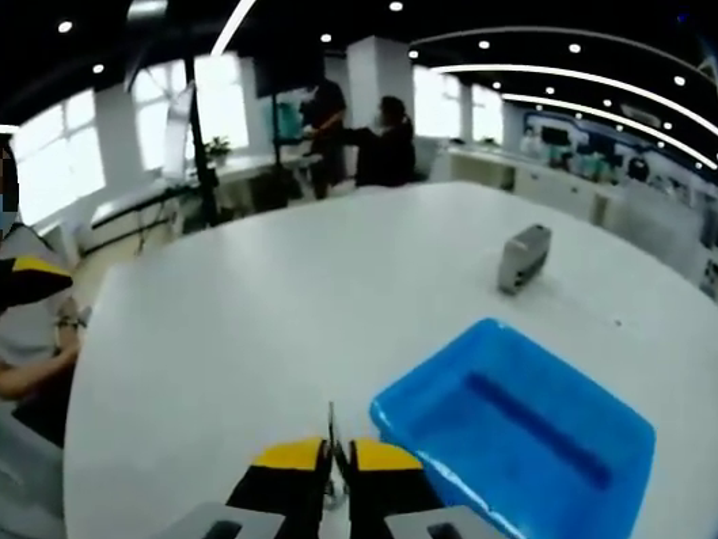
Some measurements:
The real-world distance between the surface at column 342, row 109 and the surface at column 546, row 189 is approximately 1.77 m.
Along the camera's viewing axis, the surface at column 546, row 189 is 1.94 m out.
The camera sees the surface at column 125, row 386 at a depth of 0.19 m.
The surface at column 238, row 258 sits 0.43 m from the camera.
